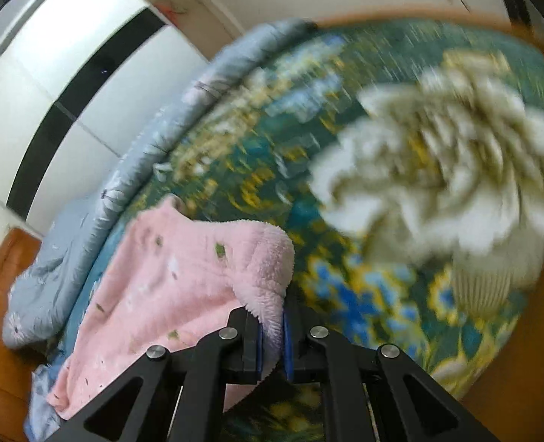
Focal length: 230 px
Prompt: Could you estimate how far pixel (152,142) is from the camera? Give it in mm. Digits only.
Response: 553

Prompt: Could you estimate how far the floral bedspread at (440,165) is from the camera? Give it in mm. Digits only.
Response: 141

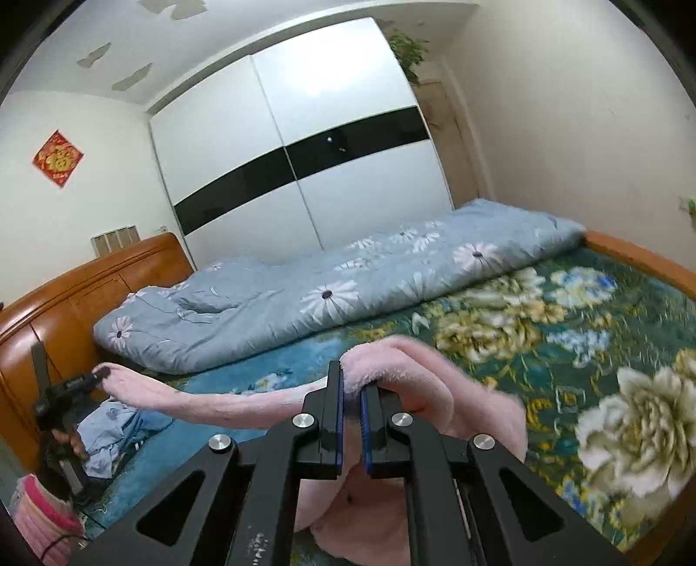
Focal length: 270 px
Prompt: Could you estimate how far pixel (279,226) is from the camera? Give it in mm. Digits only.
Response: 1873

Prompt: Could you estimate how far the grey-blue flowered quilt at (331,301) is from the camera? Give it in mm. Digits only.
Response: 753

